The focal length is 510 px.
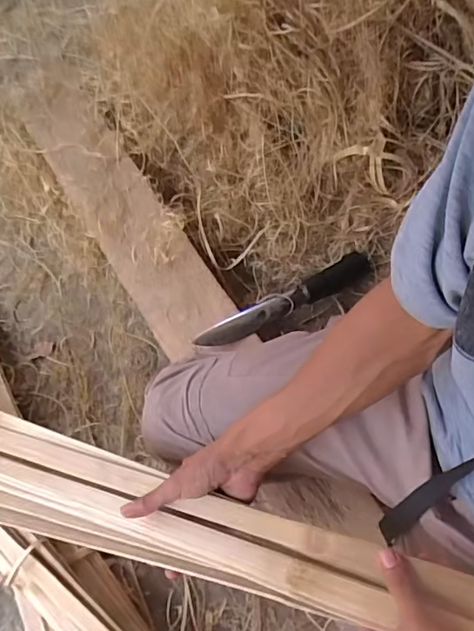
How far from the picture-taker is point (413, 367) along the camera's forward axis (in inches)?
16.16

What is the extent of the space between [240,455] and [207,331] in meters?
0.284

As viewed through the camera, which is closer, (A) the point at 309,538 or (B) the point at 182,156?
(A) the point at 309,538

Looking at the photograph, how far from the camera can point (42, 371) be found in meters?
0.854

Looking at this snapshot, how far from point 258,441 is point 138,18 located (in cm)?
74.5

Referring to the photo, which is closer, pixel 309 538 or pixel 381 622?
pixel 381 622

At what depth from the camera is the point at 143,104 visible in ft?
2.798

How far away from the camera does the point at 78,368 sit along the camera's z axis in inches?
34.10

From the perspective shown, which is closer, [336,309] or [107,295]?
[336,309]

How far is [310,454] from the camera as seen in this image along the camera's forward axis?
531 mm

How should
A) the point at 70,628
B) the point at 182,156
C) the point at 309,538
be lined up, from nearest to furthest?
1. the point at 309,538
2. the point at 70,628
3. the point at 182,156

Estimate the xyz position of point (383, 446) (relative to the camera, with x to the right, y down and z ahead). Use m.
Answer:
(0.151, 0.135, 0.501)

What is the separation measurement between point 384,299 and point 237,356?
10.05 inches

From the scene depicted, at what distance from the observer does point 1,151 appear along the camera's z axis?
99.7cm

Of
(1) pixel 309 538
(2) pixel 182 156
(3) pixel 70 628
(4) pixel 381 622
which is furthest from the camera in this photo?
(2) pixel 182 156

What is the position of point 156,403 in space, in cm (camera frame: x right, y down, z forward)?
(-9.0, 10.5, 60.0)

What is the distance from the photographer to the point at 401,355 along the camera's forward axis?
0.405 m

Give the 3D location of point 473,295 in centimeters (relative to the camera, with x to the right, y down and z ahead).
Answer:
(14.5, -1.1, 29.6)

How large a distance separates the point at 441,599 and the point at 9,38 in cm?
124.7

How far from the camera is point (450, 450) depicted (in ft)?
1.475

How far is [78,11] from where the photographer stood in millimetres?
1081

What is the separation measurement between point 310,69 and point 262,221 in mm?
245

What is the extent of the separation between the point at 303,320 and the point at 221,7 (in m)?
0.500
